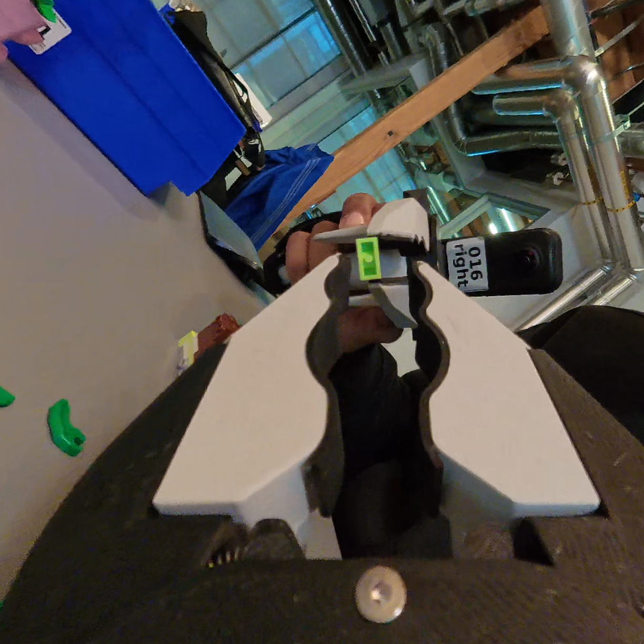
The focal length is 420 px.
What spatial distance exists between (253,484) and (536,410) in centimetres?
5.1

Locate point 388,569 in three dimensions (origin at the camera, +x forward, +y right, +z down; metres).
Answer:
(0.053, 0.009, 0.031)

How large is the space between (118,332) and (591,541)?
20.1 centimetres

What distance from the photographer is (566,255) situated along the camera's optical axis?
10.174 ft

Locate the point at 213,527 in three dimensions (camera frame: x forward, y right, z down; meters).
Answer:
(0.065, -0.015, 0.029)

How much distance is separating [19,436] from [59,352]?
42mm

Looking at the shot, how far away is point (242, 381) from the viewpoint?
0.090 metres

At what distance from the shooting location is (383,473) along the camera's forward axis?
336mm

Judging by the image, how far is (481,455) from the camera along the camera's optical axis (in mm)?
68

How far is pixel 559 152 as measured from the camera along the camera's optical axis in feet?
10.597

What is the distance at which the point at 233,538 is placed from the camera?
65 millimetres

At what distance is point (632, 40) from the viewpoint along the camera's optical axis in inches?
104.20

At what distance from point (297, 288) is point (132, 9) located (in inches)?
12.39

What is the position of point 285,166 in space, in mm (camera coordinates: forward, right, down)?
(2097, -156, -765)

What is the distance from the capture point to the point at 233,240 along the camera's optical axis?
1.774 feet

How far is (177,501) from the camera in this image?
6.9 cm
